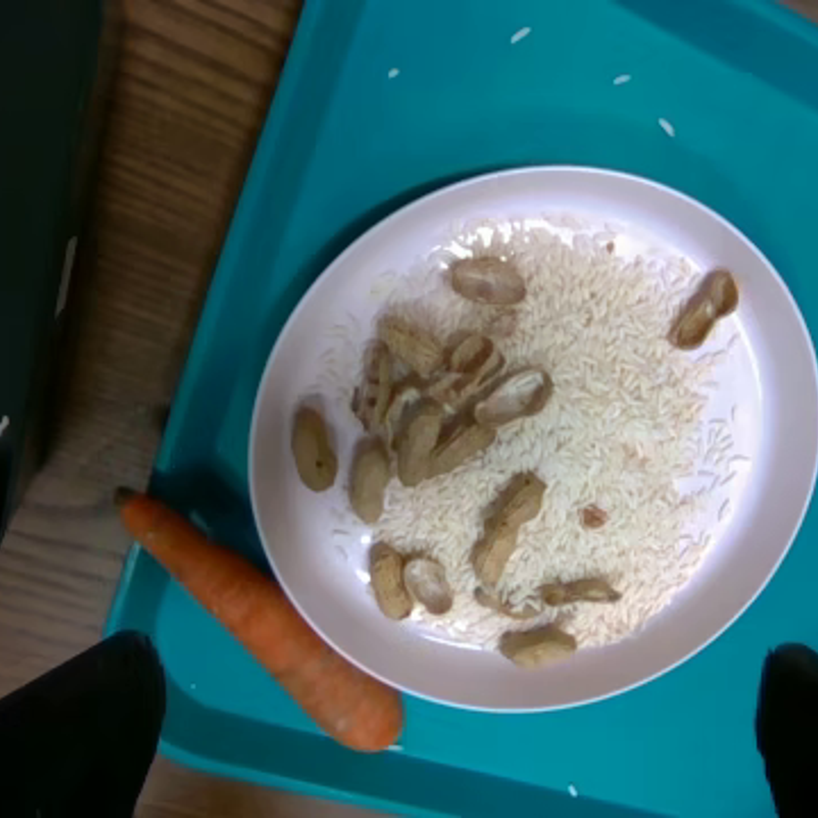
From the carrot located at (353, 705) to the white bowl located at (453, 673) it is 3.8 cm.
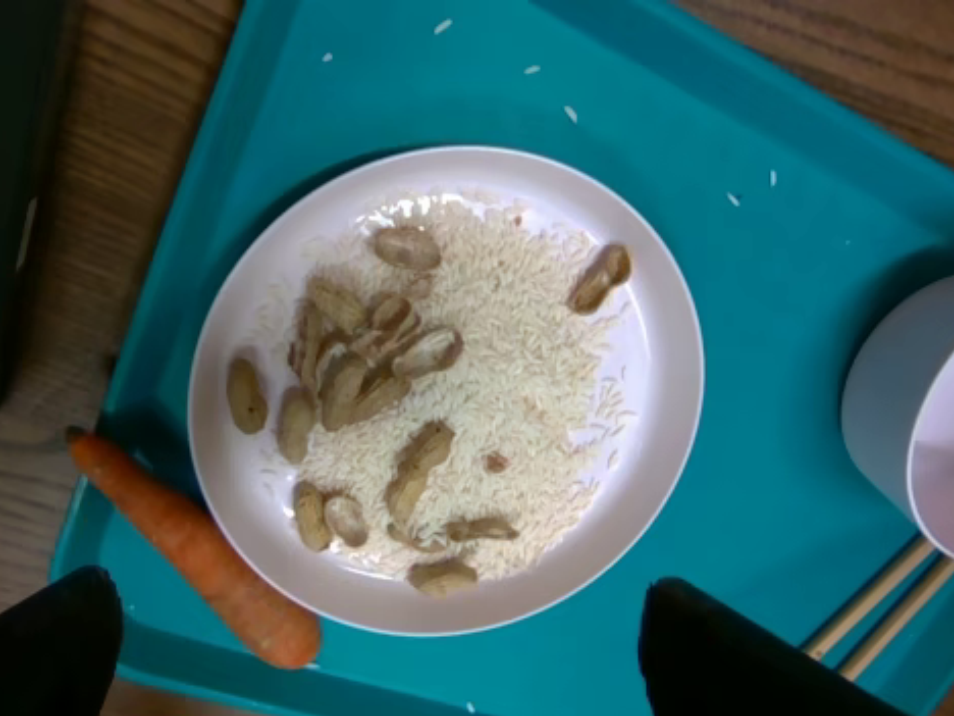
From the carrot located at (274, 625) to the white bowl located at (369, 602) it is 4.0 cm.
